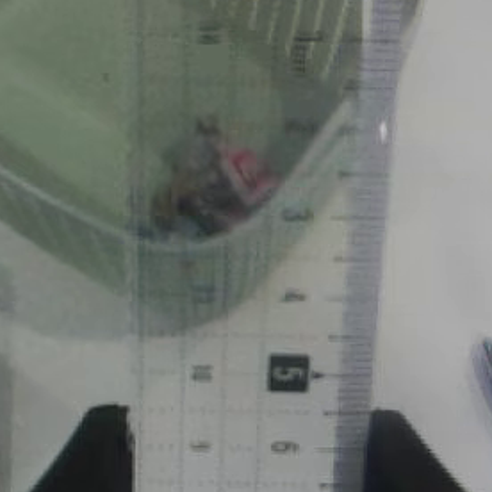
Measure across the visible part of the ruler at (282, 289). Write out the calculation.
Physical size ≈ 3.0 cm
Opposite edges: (130, 288), (378, 290)
Size in pixels = sqrt((378 - 130)^2 + (290 - 288)^2) = 248 px
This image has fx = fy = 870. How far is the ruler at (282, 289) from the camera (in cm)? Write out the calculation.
Distance = focal length * physical size / size in pixels = 870 * 3.0 / 248 = 10.5 cm
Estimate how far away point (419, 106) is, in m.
0.385
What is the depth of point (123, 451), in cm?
10.4
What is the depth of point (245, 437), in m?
0.109
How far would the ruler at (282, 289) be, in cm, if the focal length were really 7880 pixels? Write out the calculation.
Distance = focal length * physical size / size in pixels = 7880 * 3.0 / 248 = 95.3 cm
